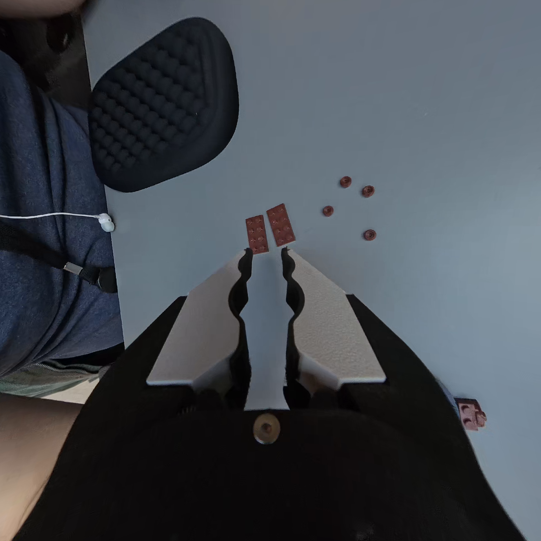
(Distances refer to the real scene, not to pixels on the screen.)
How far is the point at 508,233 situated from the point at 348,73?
15.2 cm

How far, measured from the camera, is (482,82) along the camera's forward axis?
13.8 centimetres

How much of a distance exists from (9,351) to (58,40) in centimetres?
226.7

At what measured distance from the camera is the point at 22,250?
0.676ft

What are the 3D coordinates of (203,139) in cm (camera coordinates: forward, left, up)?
(19.6, 5.8, 11.3)

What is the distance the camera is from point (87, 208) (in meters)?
0.247

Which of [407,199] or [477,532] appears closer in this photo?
[477,532]

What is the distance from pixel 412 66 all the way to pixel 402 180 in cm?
7.4

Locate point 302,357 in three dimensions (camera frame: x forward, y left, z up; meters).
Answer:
(0.070, -0.010, -0.027)

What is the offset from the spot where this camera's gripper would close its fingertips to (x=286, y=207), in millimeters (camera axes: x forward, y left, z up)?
(34, -14, 39)

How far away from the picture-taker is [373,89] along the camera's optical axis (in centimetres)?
16.0

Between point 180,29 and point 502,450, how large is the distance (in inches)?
15.51

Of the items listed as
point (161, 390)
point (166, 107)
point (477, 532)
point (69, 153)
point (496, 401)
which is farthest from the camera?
point (69, 153)

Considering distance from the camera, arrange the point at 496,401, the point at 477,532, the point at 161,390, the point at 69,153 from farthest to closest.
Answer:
the point at 69,153 > the point at 496,401 > the point at 161,390 > the point at 477,532

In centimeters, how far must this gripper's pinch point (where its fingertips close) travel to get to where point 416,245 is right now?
10.0

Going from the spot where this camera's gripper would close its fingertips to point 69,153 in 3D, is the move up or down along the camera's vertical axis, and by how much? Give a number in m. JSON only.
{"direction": "up", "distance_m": 0.115}

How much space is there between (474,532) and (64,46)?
8.061 feet

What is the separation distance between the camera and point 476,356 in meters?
0.142

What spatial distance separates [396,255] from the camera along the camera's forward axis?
15.9 centimetres

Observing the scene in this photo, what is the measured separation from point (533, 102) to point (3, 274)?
0.404m

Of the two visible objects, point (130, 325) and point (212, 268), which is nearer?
point (212, 268)

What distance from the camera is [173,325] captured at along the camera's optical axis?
3.19 inches

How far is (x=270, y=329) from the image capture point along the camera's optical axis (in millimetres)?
195

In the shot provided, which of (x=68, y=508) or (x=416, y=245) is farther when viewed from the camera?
(x=416, y=245)

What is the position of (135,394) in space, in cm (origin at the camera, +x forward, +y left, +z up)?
(6.0, 3.6, -3.3)

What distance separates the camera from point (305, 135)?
17.9cm

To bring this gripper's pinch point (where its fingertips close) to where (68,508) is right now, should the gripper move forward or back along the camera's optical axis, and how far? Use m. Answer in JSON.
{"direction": "back", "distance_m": 0.113}
